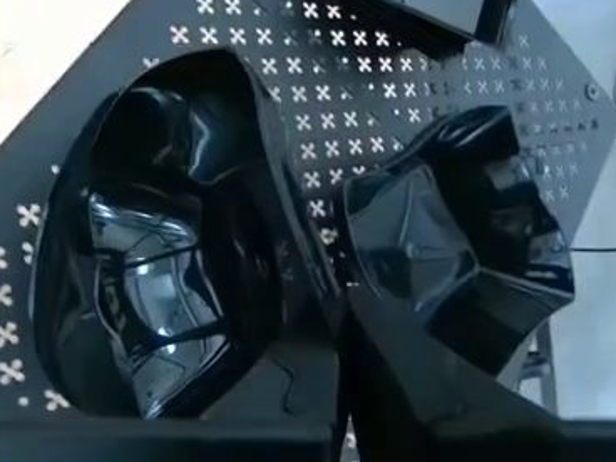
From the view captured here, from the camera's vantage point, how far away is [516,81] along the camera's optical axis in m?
0.272

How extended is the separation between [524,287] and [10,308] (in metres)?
0.189

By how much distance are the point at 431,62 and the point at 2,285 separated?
0.633ft

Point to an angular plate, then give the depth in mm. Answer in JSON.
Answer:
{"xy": [464, 238], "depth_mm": 236}

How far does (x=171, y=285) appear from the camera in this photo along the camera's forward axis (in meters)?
0.165

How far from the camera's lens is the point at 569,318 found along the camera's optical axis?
1816 mm

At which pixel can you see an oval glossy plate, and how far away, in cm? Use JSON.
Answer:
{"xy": [163, 261], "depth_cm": 16.4}

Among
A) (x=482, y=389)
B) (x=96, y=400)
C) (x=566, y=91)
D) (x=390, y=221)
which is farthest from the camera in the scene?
(x=566, y=91)

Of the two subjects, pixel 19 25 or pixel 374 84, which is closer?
pixel 374 84

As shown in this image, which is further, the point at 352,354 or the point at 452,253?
the point at 452,253

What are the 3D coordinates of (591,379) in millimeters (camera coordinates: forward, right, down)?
(1849, 937, 490)

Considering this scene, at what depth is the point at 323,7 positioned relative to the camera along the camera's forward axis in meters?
0.217

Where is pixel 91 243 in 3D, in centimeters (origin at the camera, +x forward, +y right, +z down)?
(15.4, -6.3, 0.4)

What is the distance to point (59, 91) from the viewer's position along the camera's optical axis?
16.7cm

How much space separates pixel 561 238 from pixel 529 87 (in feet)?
0.315

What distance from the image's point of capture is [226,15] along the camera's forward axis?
196mm

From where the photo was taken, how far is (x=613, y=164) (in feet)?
6.534

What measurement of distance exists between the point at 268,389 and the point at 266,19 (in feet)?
0.564

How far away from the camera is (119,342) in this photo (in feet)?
0.509
